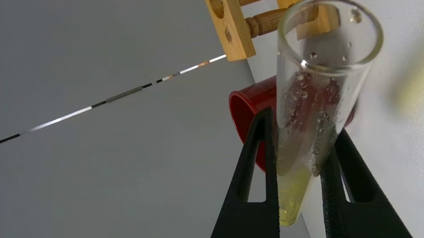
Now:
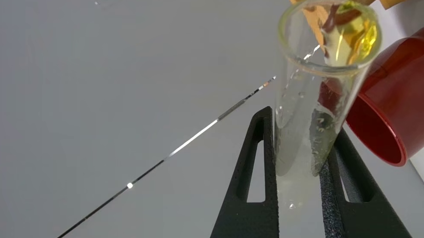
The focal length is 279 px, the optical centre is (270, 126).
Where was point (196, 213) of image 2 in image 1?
[53, 201]
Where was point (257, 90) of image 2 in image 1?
[159, 80]
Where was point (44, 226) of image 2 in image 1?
out of view
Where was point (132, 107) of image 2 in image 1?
out of view
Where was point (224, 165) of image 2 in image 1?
[102, 152]
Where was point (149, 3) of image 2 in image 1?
out of view
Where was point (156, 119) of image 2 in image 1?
[23, 84]
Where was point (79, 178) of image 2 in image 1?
out of view
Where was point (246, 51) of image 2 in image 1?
[154, 39]
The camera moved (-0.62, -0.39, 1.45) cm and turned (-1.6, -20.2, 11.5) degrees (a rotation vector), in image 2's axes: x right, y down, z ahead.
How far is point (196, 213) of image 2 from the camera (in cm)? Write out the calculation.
Match in image 1: (53, 201)
Lens distortion: small
Corrected for the turn = (53, 201) rotated by (1.6, 20.2, -11.5) degrees = (196, 207)
Parallax in y = 207 - 213 = -6 px, too small to triangulate
Estimated depth ~ 41.5 cm
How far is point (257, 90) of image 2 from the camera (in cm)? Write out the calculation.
Match in image 1: (159, 80)
Lens distortion: small
Corrected for the turn = (159, 80) rotated by (1.6, 20.2, -11.5) degrees = (255, 88)
Parallax in x = 255 - 257 = -2 px, too small to triangulate
Estimated depth ~ 39.5 cm
